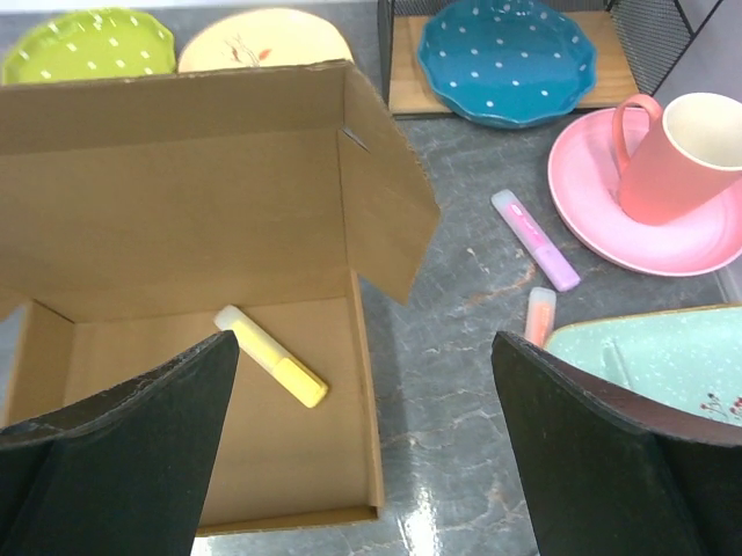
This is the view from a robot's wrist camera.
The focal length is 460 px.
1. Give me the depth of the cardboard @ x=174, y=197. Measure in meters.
0.251
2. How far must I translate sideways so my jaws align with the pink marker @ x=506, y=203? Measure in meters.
right: 0.139
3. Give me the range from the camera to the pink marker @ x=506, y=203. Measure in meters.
0.448
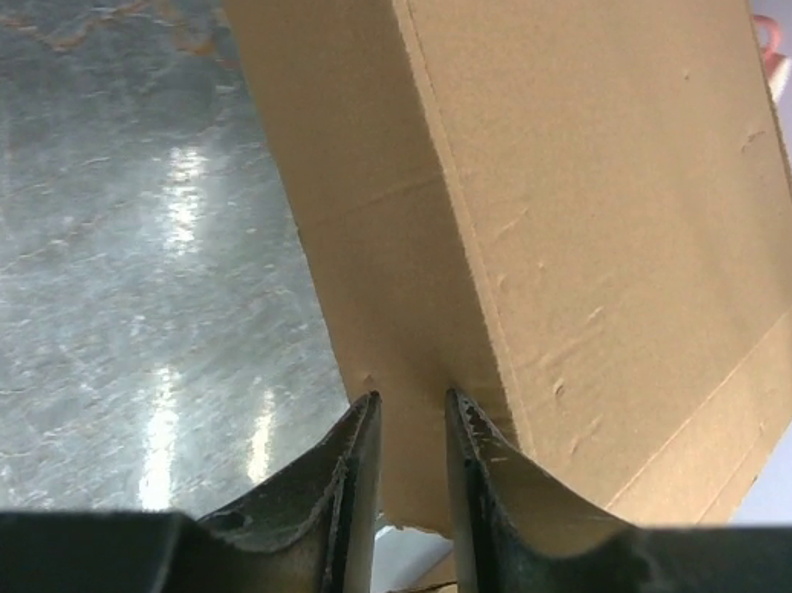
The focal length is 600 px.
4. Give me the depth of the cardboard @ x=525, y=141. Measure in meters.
0.157
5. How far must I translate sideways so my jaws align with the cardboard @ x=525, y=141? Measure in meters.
right: 0.029
